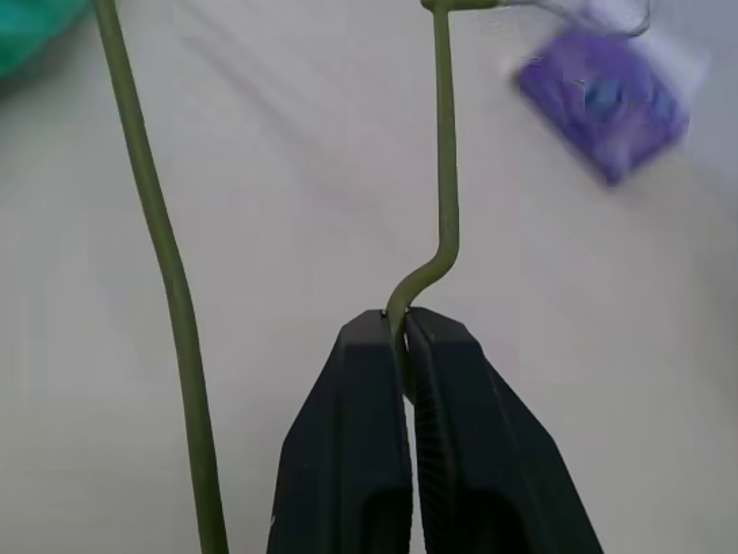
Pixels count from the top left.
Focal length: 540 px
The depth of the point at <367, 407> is 6.9 centimeters.
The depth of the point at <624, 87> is 37.8 centimeters.
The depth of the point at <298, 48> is 27.4 centimeters.
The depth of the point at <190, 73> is 22.0 centimeters.
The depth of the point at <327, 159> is 24.4 centimeters.
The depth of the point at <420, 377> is 7.9 centimeters.
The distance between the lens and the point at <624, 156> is 40.7 centimeters.
